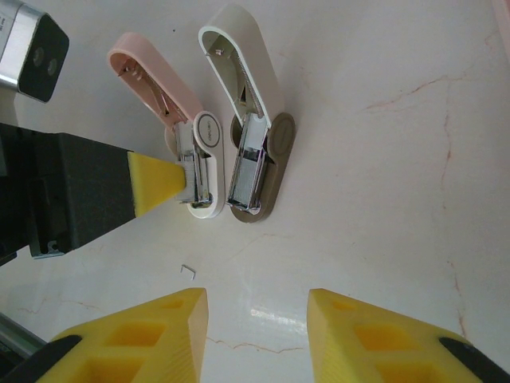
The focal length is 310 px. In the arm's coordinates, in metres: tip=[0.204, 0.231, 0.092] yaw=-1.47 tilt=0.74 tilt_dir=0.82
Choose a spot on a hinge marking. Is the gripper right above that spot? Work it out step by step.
Hinge marking: at (208, 128)
Going straight down, the gripper lands at: (337, 266)
Gap right in the image: about -0.076 m
Gap up in the image: about 0.079 m
Image right, in the arm's axes = (cos(yaw), sin(yaw)) = (cos(-1.47), sin(-1.47)) = (0.101, -0.995)
Image up, in the arm's axes = (-sin(yaw), cos(yaw)) = (0.995, 0.101)
Move = gap right * image right + gap up * image up = -0.076 * (0.101, -0.995) + 0.079 * (0.995, 0.101) = (0.071, 0.084) m
Goal = tip + move = (0.204, 0.231) + (0.071, 0.084) = (0.275, 0.315) m
Distance to move = sqrt(0.071^2 + 0.084^2) = 0.110 m
Lined up (within 0.02 m)? 0.110 >= 0.02, so no
